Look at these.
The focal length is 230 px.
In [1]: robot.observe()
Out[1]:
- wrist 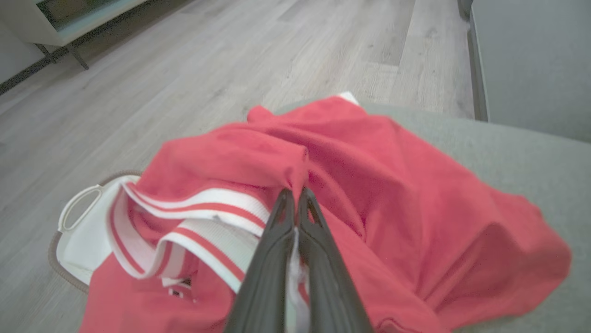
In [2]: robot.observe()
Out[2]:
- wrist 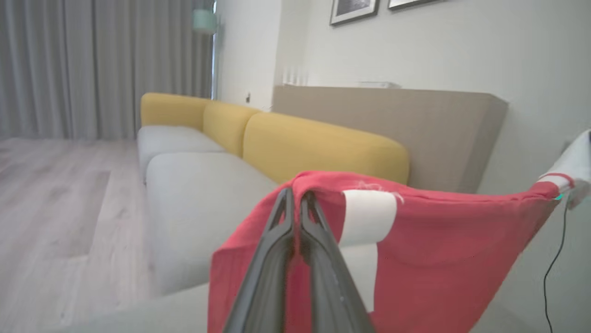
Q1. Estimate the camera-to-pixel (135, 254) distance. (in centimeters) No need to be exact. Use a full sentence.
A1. Pixel (135, 254) lies at roughly 104 cm from the camera.

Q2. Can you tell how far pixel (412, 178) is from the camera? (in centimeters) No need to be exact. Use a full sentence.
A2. The distance from the camera to pixel (412, 178) is 98 cm.

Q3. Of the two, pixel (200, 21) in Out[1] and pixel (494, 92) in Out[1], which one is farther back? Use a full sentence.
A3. Out of pixel (200, 21) in Out[1] and pixel (494, 92) in Out[1], the one further from the camera is pixel (200, 21) in Out[1].

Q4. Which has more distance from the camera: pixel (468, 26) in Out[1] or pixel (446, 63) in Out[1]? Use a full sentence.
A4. Comparing how far pixel (446, 63) in Out[1] and pixel (468, 26) in Out[1] are from the camera, the farther is pixel (468, 26) in Out[1].

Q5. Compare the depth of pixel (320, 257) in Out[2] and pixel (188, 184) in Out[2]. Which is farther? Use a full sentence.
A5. Comparing pixel (188, 184) in Out[2] and pixel (320, 257) in Out[2], the more distant object is pixel (188, 184) in Out[2].

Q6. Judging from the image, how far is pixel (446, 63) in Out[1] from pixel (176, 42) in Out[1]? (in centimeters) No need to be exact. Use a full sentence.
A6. A straight line from pixel (446, 63) in Out[1] to pixel (176, 42) in Out[1] would be 141 cm long.

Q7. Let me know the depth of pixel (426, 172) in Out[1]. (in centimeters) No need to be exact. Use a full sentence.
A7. In camera coordinates, pixel (426, 172) in Out[1] has a depth of 17 cm.

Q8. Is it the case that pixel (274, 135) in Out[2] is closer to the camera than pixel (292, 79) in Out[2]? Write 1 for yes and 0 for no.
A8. 1

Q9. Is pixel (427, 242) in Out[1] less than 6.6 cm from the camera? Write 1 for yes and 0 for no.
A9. 0

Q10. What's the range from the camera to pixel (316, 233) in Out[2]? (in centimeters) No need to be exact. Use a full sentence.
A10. The depth of pixel (316, 233) in Out[2] is 8 cm.

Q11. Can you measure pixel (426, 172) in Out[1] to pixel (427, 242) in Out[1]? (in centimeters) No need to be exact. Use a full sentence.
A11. A straight line from pixel (426, 172) in Out[1] to pixel (427, 242) in Out[1] would be 5 cm long.

